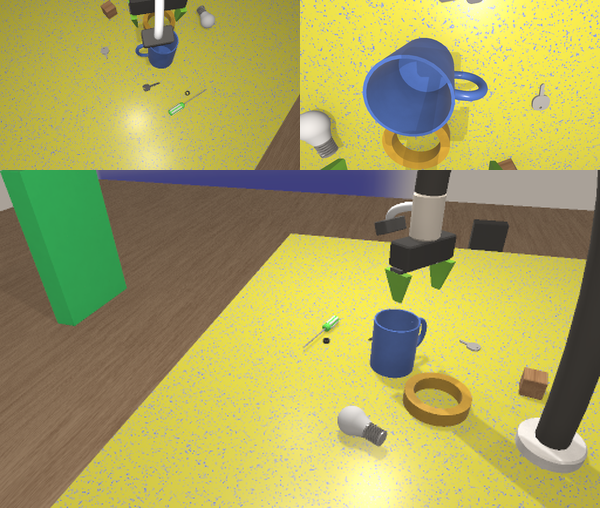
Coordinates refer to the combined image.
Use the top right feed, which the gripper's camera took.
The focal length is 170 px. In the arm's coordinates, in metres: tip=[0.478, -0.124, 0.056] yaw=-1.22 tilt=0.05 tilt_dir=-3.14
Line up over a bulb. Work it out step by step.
Bulb: pixel (317, 132)
Going straight down, the gripper lands at: (437, 81)
Error right in the picture ≈ -0.169 m
Error up in the picture ≈ -0.070 m
Picture right, in the arm's axes = (cos(yaw), sin(yaw)) = (cos(-1.22), sin(-1.22)) = (0.344, -0.939)
Picture up, in the arm's axes = (-sin(yaw), cos(yaw)) = (0.939, 0.344)
Move = error right × picture right + error up × picture up = -0.169 × (0.344, -0.939) + (-0.070) × (0.939, 0.344) = (-0.124, 0.135) m
New position = tip + move = (0.478, -0.124) + (-0.124, 0.135) = (0.354, 0.011) m
Distance to move = √((-0.124)² + 0.135²) = 0.183 m
Lined up before the move (within 0.02 m)? 0.183 ≥ 0.02, so no
